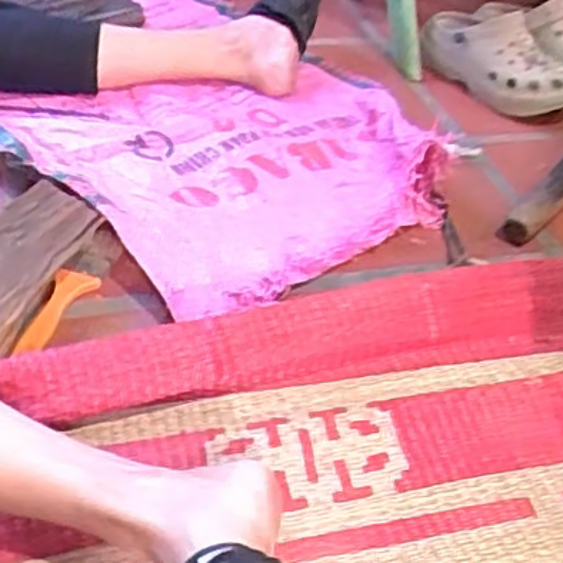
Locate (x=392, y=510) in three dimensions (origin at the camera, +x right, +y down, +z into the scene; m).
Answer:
(0.077, 0.159, 0.574)

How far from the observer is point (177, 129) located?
0.889m

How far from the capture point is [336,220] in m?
0.811

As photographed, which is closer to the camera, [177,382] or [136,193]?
[177,382]

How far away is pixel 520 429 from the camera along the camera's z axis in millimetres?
626

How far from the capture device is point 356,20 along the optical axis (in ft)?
3.845

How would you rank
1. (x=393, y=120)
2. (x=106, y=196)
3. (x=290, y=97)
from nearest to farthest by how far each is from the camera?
1. (x=106, y=196)
2. (x=393, y=120)
3. (x=290, y=97)

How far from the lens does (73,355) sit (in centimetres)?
61.6

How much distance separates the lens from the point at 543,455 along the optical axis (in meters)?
0.613

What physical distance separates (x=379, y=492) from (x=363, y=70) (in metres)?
0.650

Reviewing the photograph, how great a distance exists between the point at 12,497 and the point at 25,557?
1.84 inches

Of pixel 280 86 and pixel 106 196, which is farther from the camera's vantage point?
pixel 280 86

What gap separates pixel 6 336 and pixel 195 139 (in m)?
0.330

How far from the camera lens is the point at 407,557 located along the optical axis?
1.782ft

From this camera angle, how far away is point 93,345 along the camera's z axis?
0.622 m

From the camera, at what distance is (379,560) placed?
1.774ft

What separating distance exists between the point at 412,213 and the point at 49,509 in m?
0.463

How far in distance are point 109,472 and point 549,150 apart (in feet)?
2.198

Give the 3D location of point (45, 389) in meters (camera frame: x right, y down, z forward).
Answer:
(-0.168, 0.077, 0.603)

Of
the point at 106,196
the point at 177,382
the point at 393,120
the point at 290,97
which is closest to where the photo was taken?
the point at 177,382

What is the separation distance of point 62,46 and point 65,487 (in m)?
0.603

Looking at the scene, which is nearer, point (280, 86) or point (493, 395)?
point (493, 395)

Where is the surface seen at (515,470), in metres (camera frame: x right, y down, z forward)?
(0.170, 0.138, 0.602)
